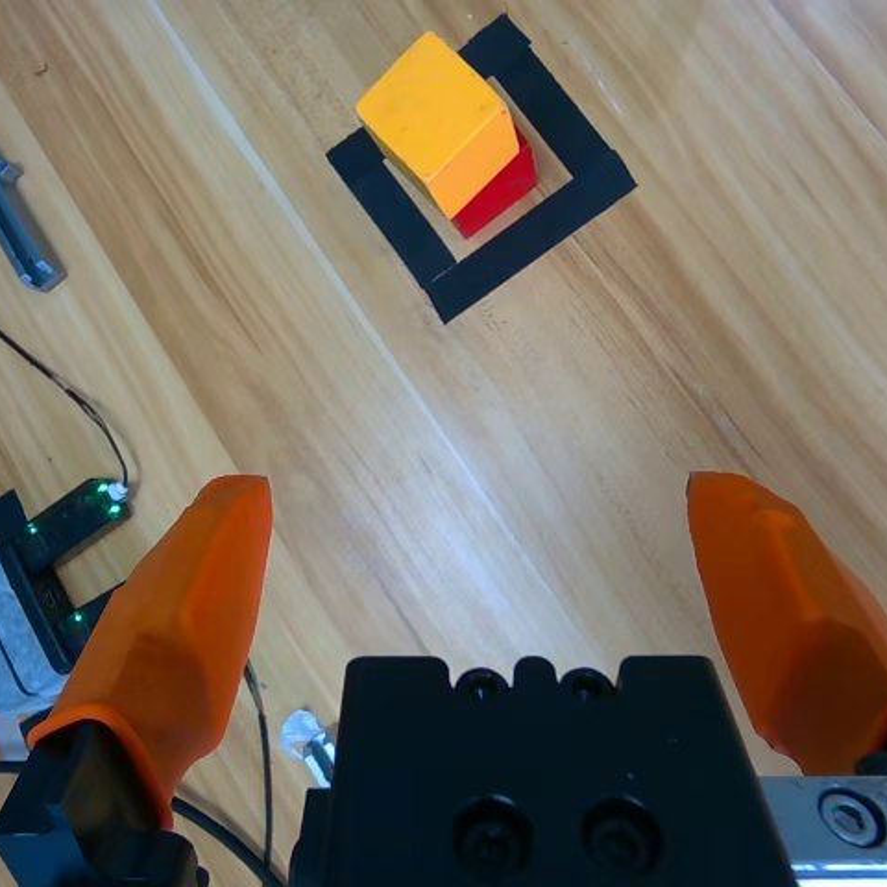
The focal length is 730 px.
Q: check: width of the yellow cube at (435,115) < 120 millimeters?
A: yes
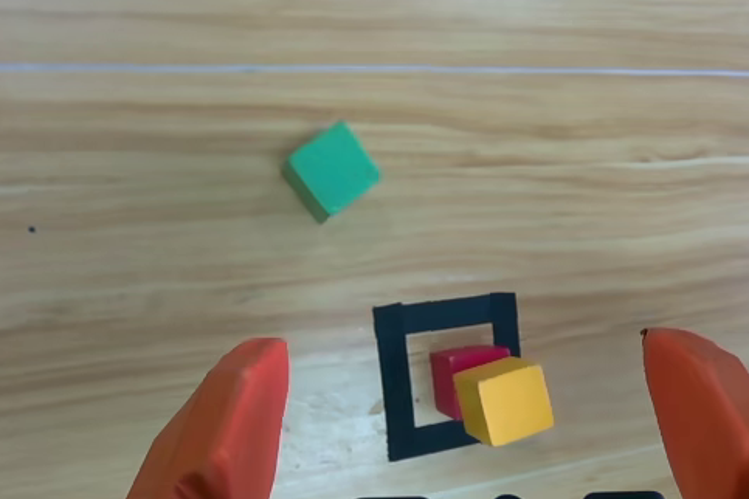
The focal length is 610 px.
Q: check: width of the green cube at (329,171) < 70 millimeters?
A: yes
